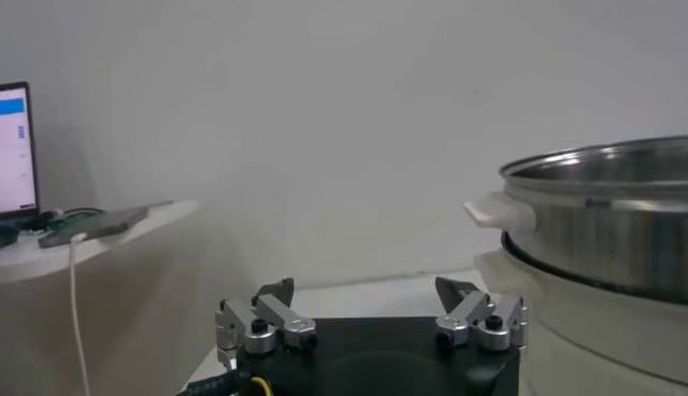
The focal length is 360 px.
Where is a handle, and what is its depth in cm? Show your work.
Position in the image: (496, 211)
Edge pixels: (464, 205), (534, 216)
Span in the image = √((534 − 464)² + (216 − 205)²) = 71 px
Real span ≈ 6.1 cm
Depth = focal length × real span ÷ span in the image = 360 × 6.1 ÷ 71 = 30.9 cm
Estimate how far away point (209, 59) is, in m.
0.648
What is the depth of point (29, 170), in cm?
61.2
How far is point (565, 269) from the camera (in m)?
0.259
